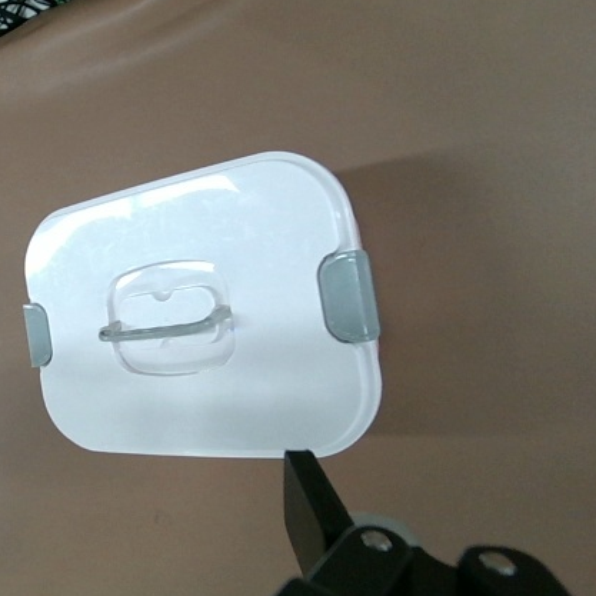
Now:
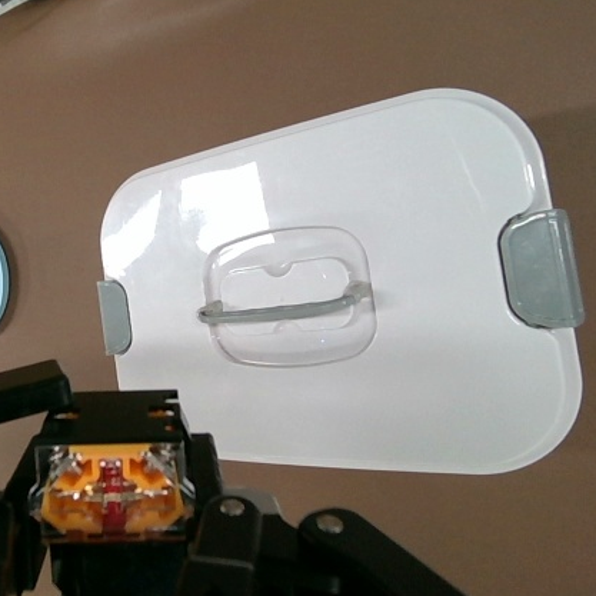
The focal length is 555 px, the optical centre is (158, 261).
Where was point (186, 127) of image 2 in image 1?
[109, 163]
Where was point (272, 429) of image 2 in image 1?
[162, 426]
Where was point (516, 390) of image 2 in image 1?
[333, 391]
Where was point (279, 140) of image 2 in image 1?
[160, 189]
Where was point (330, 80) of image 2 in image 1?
[224, 126]
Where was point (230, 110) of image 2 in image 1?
[145, 149]
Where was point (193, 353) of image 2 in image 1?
[100, 365]
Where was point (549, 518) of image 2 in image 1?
[397, 492]
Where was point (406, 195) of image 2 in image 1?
[253, 236]
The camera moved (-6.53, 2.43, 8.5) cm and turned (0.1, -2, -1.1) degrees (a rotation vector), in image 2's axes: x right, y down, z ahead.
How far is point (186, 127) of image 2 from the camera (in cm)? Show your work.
Match in image 1: (109, 163)
Lens distortion: small
Corrected for the turn = (109, 163) rotated by (-0.1, 2, 1.1) degrees = (130, 163)
Shift in x = 130 - 186 = -56 px
Pixels from centre = 130 - 158 = -28 px
Depth = (focal length * move right - pixels from centre * move ahead) / shift = (555 * (-6.53) - (-28) * 8.5) / (-56) = (-3624.15 - (-238)) / (-56) = -3386.15 / (-56) = 60.5 cm
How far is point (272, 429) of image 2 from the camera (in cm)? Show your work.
Match in image 1: (162, 426)
Lens distortion: small
Corrected for the turn = (162, 426) rotated by (-0.1, 2, 1.1) degrees = (178, 427)
Shift in x = 178 - 272 = -94 px
Pixels from centre = 178 - 158 = 20 px
Depth = (focal length * move right - pixels from centre * move ahead) / shift = (555 * (-6.53) - 20 * 8.5) / (-94) = (-3624.15 - 170) / (-94) = -3794.15 / (-94) = 40.4 cm
